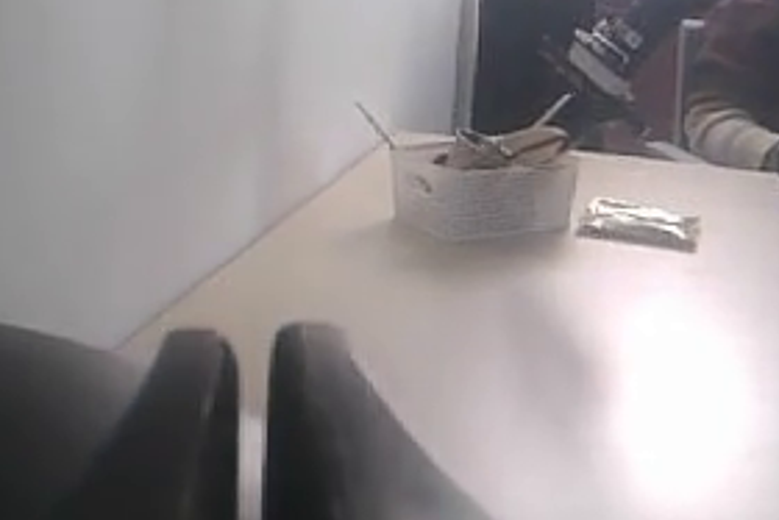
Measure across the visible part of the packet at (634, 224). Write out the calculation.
Actual size ≈ 11.8 cm
Endpoints: (583, 214), (697, 237)
Size in pixels = √((697 − 583)² + (237 − 214)²) = 116 px
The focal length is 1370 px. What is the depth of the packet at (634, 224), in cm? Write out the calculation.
Depth = focal length × actual size / size in pixels = 1370 × 11.8 / 116 = 139.4 cm
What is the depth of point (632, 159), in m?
1.707
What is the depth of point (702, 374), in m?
1.037
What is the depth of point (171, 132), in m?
1.112
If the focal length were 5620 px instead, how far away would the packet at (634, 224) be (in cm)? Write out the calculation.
Depth = focal length × actual size / size in pixels = 5620 × 11.8 / 116 = 571.7 cm
